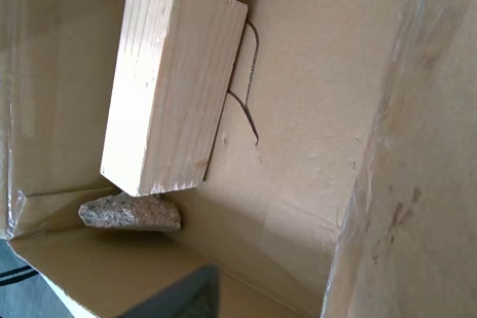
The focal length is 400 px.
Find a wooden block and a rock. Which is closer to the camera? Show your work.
Wooden block: pixel (181, 33), depth ≈ 21.2 cm
Rock: pixel (125, 212), depth ≈ 27.4 cm
Comparison: 21.2 < 27.4
Closer to the camera: wooden block
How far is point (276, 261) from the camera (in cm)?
26.4
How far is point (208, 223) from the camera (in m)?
0.293
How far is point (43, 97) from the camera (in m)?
0.247
